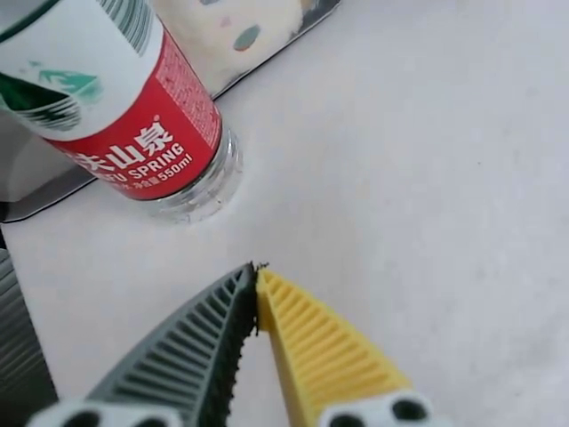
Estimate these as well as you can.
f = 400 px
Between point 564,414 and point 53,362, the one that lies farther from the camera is point 53,362.
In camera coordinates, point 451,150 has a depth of 19.1 centimeters.
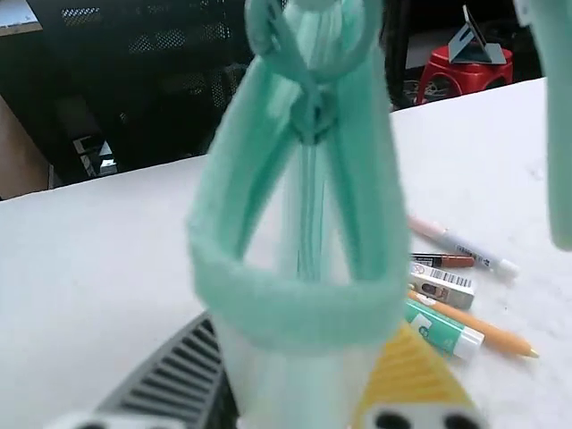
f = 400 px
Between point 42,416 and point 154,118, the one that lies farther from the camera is point 154,118.
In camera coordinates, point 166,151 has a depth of 62.1 centimeters.
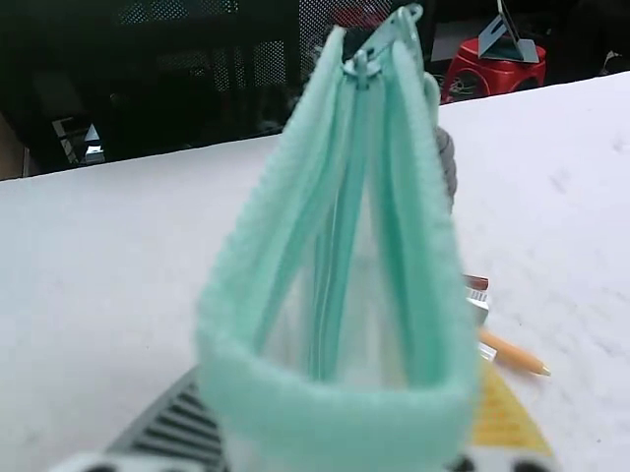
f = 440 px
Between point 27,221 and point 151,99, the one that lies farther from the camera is point 151,99.
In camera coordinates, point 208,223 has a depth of 37.5 centimeters.
